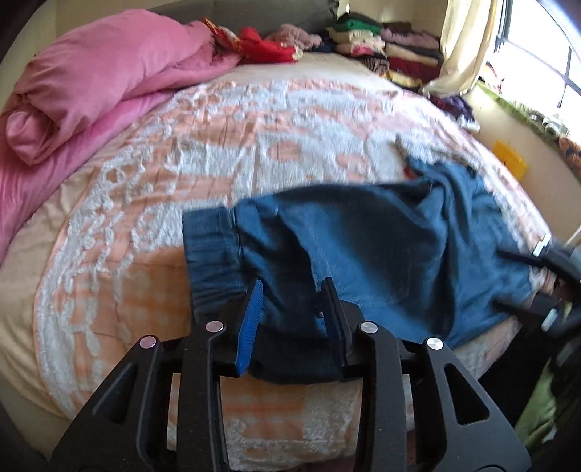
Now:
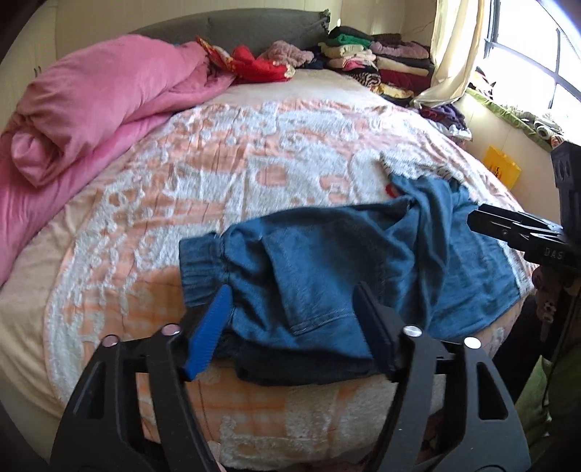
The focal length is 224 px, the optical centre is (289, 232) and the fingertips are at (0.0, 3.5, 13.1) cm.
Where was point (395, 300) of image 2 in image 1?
[424, 286]
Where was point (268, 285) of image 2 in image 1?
[287, 264]
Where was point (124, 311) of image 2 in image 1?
[118, 297]
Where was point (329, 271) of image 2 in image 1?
[352, 251]
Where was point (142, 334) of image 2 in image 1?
[139, 323]
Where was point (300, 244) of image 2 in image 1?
[321, 221]
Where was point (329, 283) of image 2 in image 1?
[353, 265]
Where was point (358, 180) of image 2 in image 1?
[375, 161]
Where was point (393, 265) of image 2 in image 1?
[421, 249]
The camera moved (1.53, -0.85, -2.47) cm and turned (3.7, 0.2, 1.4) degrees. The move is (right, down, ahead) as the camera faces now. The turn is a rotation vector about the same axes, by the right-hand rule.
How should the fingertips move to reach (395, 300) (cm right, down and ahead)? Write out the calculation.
Same point in image 1: (424, 286)
Lens distortion: too large to triangulate
Estimated depth ≈ 18.9 cm
Right of the camera ≈ 10.1 cm
Down from the camera ≈ 6.5 cm
Offset = (right, down, depth) - fingertips = (10.1, 6.5, 18.9) - (0.0, 3.5, 13.1) = (10.1, 3.0, 5.8) cm
Would the fingertips close on that exact spot? no
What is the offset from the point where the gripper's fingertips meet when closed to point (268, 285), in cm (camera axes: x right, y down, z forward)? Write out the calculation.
Same point in image 1: (287, 264)
Lens distortion: small
Corrected for the turn = (287, 264) rotated by (-3.7, -0.2, -1.4) degrees = (287, 279)
Disparity in x = 287 - 268 = 19 px
Pixels from centre = 287 - 289 = -2 px
Depth = (focal length × move right - pixels from centre × move ahead) / disparity = (224 × 1.53 - (-2) × (-2.47)) / 19 = (342.72 - 4.94) / 19 = 337.78 / 19 = 17.8 cm
Right of the camera = (x - centre x) × depth / focal length = (268 - 289) × 17.8 / 224 = -1.7 cm
Down from the camera = (y - centre y) × depth / focal length = (285 - 232) × 17.8 / 224 = 4.2 cm
Offset = (right, down, depth) - fingertips = (-1.7, 4.2, 17.8) - (0.0, 3.5, 13.1) = (-1.7, 0.7, 4.7) cm
Would the fingertips close on that exact spot? no
